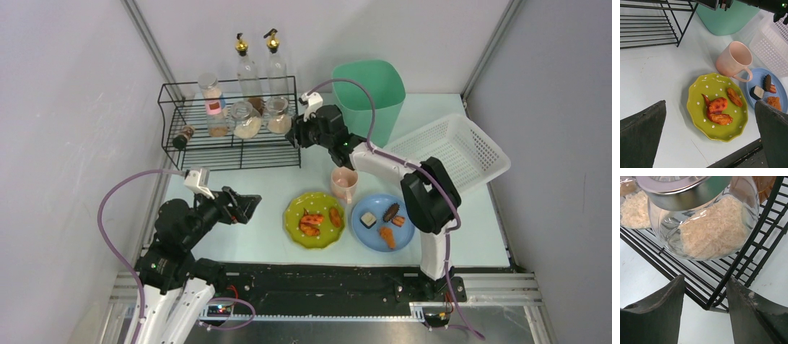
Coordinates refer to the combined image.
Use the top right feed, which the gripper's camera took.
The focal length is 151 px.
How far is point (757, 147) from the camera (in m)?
0.449
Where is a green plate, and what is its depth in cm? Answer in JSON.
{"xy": [697, 115], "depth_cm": 38.6}
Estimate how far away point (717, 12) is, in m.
0.486
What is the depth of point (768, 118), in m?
0.112
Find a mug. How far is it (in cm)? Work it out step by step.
Pixel: (730, 59)
Edge pixels: (731, 77), (743, 43)
Size in pixels = √((743 − 731)² + (77 − 43)²) = 36 px
True size ≈ 11.1 cm
Depth = focal length × true size ÷ size in pixels = 151 × 11.1 ÷ 36 = 46.6 cm
